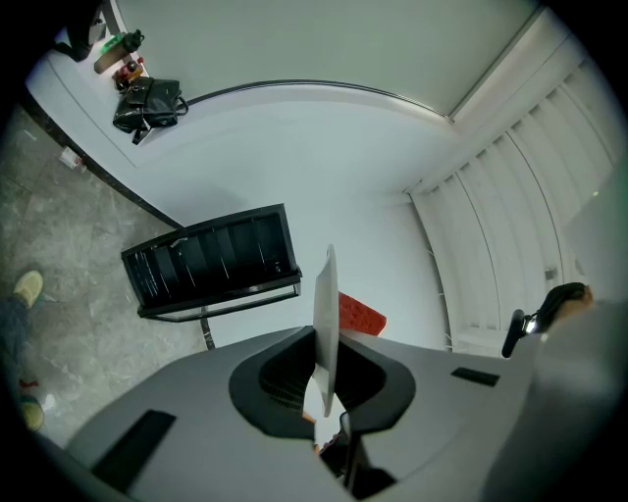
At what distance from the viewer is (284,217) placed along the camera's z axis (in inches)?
27.27

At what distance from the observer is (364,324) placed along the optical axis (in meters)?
0.13

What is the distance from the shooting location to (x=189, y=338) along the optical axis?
0.96 metres

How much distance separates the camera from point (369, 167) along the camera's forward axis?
1.12 meters

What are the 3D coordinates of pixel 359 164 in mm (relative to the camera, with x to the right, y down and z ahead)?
(342, -695, 1063)

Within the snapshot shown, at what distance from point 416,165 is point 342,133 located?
949 mm

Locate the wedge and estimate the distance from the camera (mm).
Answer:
(358,317), 132 mm

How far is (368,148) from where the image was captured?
908 mm

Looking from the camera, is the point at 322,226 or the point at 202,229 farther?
the point at 322,226

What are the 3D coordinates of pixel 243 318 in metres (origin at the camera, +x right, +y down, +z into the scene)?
(-0.668, 0.619, 1.204)

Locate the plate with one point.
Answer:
(325, 293)

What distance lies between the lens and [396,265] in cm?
149.4

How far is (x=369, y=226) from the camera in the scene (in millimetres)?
1544

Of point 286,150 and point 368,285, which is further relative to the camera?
point 368,285

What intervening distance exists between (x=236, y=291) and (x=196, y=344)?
1035mm

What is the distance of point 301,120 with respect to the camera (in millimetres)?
609

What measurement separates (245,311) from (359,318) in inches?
54.27

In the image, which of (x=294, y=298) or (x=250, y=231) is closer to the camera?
(x=250, y=231)

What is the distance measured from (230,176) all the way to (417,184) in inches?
78.73

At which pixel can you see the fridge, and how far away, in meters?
[212, 260], 0.841 meters
